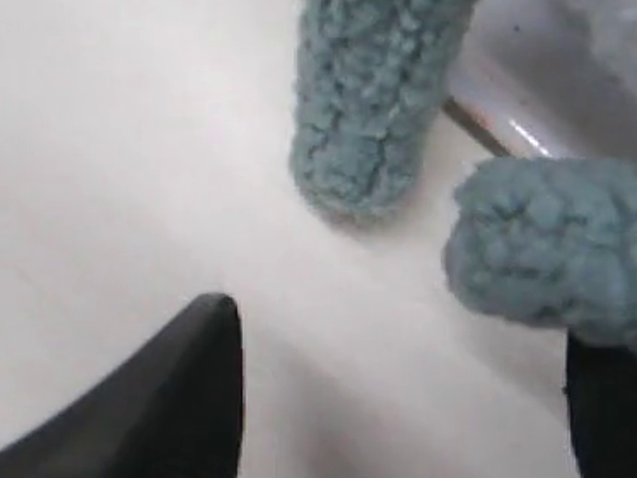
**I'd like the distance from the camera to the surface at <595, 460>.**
4.3 in

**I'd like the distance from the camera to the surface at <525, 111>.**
6.4 in

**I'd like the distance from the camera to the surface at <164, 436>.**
3.5 in

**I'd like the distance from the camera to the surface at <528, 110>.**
6.4 in

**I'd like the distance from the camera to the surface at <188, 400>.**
3.8 in

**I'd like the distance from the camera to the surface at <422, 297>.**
6.5 in

